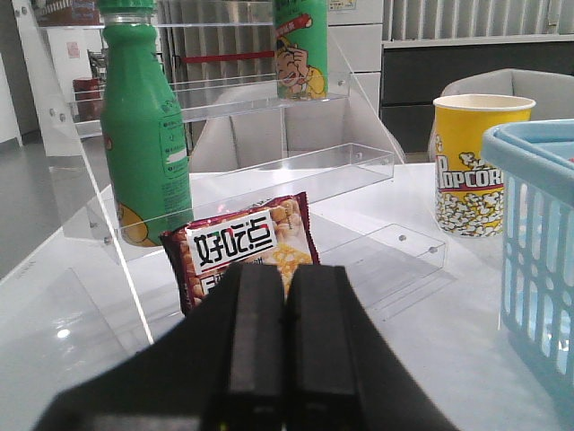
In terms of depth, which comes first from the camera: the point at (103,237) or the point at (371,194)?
the point at (103,237)
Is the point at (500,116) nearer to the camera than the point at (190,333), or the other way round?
the point at (190,333)
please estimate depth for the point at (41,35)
41.5 cm
